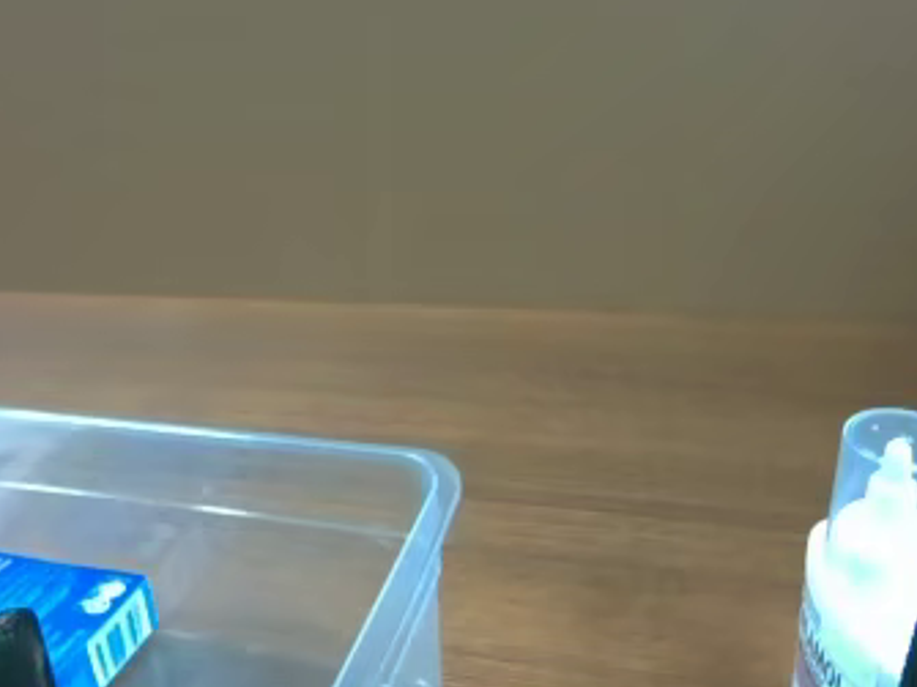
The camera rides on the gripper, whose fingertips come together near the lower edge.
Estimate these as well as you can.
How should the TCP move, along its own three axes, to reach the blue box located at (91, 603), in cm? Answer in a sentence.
Move the gripper 15.3 cm left, 15.7 cm down and 18.3 cm forward.
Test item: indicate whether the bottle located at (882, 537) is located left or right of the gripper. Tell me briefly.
Confirmed: right.
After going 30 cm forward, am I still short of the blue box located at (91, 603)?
nope
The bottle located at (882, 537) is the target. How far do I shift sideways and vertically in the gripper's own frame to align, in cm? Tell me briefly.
Move the gripper 9.6 cm right and 6.9 cm down.
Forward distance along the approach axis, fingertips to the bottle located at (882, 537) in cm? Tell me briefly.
11.0 cm ahead.
